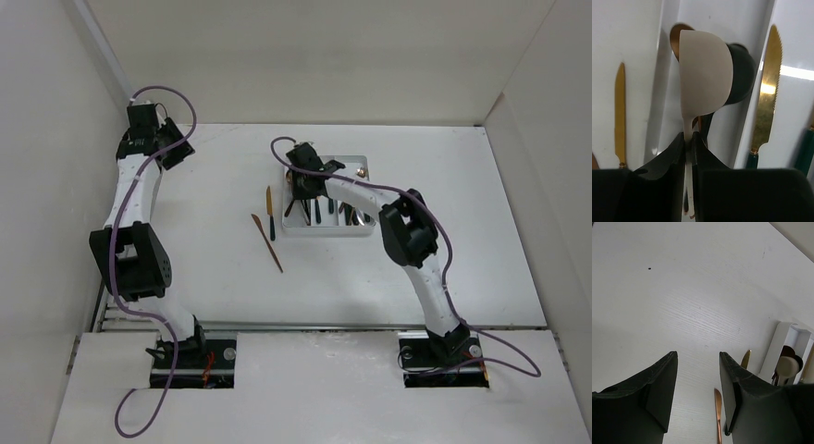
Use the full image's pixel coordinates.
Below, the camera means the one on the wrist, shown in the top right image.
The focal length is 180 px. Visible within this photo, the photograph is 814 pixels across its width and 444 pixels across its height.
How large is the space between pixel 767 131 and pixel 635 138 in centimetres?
13.7

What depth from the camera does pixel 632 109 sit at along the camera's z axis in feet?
0.632

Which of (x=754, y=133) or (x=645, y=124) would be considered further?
(x=645, y=124)

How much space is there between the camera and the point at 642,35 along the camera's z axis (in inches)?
6.94

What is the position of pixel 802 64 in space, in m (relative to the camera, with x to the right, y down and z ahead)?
(0.086, -0.041, 0.161)

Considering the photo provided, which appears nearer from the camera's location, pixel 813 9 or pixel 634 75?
pixel 813 9

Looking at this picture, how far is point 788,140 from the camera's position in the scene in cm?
17.4

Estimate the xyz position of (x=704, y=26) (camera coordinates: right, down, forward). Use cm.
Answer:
(0.1, -7.7, 16.5)

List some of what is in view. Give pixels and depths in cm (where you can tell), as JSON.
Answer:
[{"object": "black spoon", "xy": [743, 74], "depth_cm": 12.9}, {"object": "copper spoon", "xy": [677, 33]}]

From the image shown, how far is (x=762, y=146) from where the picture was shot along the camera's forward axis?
0.583 feet

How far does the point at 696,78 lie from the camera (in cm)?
10.2

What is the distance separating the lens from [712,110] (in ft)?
0.370

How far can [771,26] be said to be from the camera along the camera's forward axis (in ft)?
0.515

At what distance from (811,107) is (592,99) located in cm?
22.2

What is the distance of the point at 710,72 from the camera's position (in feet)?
0.335

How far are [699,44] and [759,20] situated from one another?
0.085m

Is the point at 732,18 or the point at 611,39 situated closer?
the point at 732,18

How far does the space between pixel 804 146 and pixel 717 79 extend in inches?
4.71
